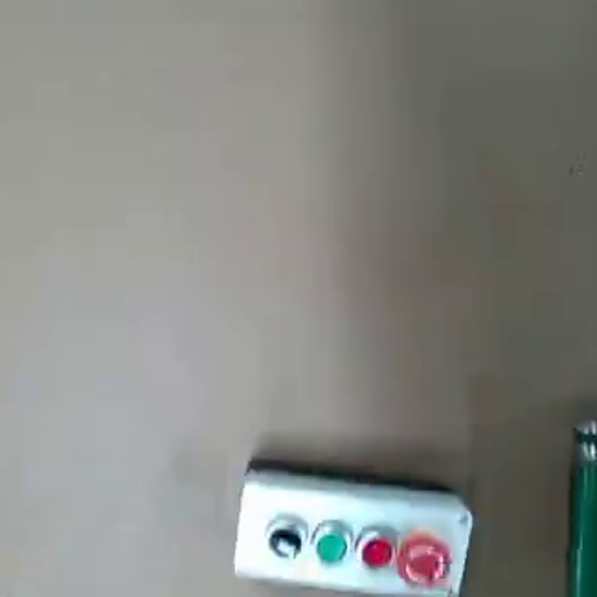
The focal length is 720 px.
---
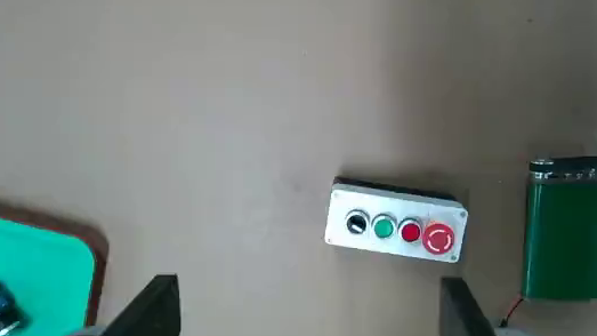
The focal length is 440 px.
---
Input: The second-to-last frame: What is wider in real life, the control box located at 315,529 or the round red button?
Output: The control box.
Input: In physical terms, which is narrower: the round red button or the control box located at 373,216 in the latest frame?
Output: The round red button.
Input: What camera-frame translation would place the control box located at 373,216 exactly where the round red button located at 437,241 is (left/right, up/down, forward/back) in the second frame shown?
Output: Right by 0.075m, then down by 0.027m, then back by 0.017m.
